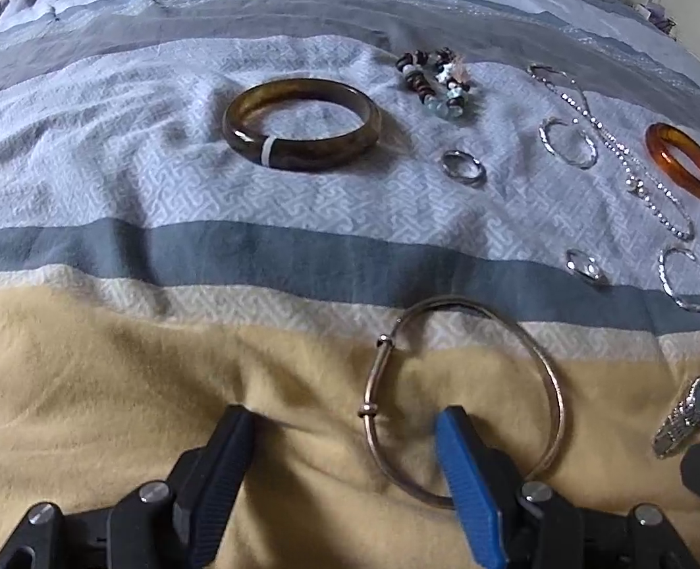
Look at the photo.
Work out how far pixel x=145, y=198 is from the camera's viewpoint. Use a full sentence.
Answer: In this image, the depth of pixel x=145, y=198 is roughly 5.7 in.
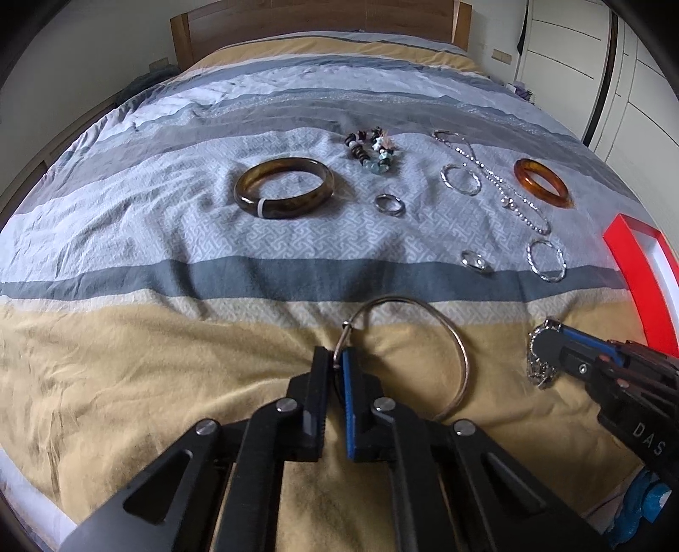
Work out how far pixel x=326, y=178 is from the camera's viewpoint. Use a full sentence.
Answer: In this image, the depth of pixel x=326, y=178 is roughly 7.1 in.
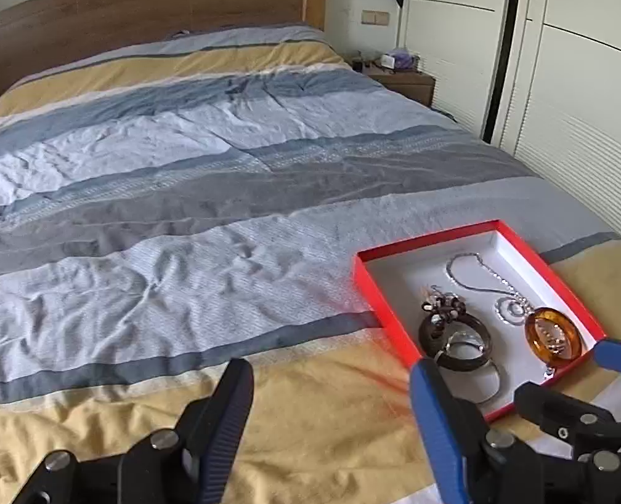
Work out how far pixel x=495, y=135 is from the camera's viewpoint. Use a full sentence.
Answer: In this image, the depth of pixel x=495, y=135 is roughly 57.8 in.
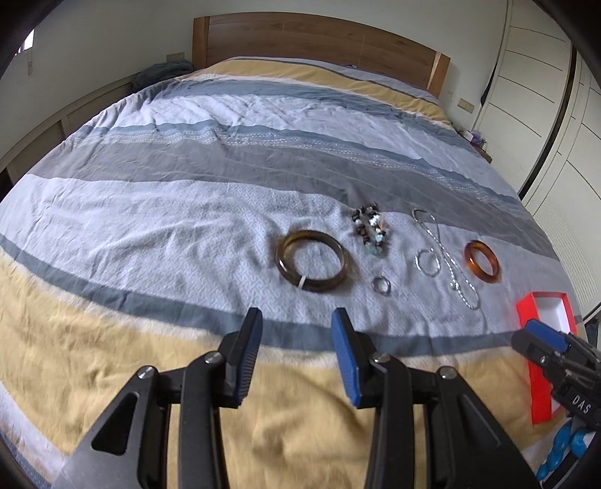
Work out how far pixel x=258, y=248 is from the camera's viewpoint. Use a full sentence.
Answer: In this image, the depth of pixel x=258, y=248 is roughly 9.0 in.
